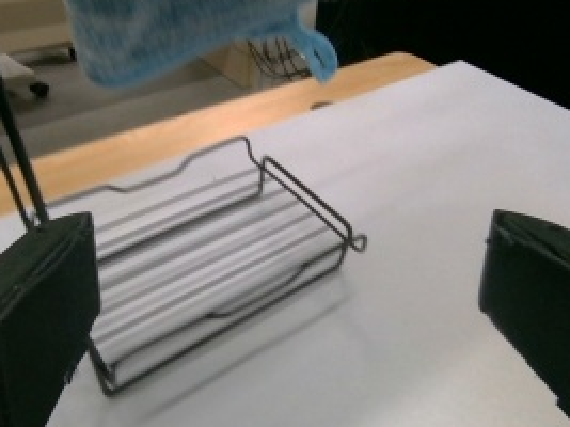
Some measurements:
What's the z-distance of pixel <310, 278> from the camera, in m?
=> ~0.366 m
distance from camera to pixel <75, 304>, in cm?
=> ~7.8 cm
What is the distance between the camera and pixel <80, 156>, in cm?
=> ~47.6 cm
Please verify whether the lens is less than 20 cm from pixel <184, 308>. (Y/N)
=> N
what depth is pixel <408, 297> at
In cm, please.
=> ~36.5 cm
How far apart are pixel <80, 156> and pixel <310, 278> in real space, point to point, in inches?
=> ~11.2 in
